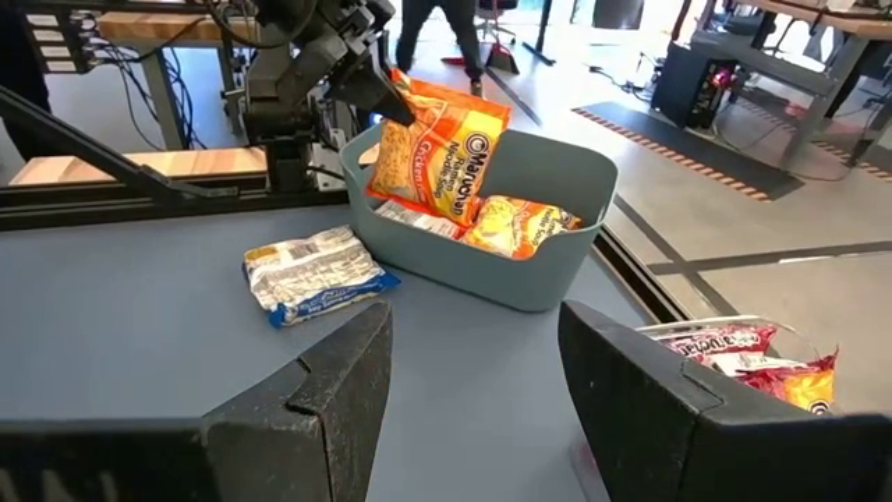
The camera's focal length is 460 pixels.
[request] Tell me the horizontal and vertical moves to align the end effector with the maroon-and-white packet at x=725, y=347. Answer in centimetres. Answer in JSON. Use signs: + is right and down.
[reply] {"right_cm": 17.3, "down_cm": 10.8}
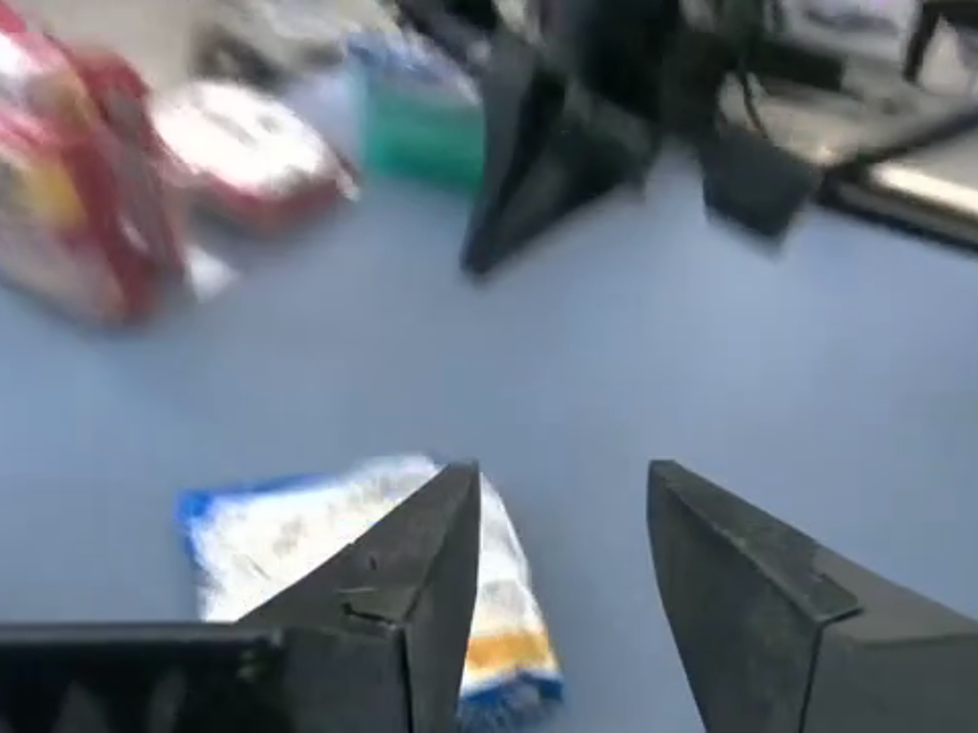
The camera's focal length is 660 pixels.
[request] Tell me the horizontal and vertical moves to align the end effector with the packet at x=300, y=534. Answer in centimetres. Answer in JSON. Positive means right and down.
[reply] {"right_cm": -8.8, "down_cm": 8.8}
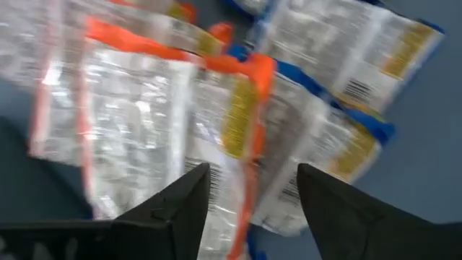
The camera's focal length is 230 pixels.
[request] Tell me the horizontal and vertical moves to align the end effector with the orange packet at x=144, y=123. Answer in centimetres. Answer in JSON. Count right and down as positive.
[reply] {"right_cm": -5.6, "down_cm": -1.9}
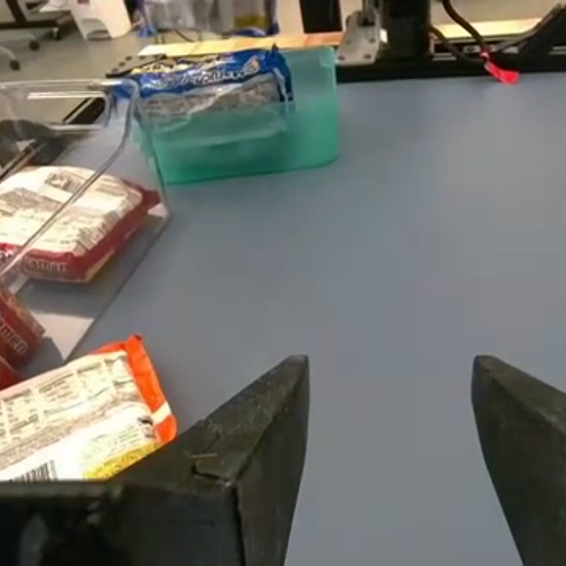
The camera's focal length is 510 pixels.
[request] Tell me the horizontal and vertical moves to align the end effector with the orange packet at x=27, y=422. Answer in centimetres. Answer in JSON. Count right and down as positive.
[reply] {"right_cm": -17.0, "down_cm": 9.5}
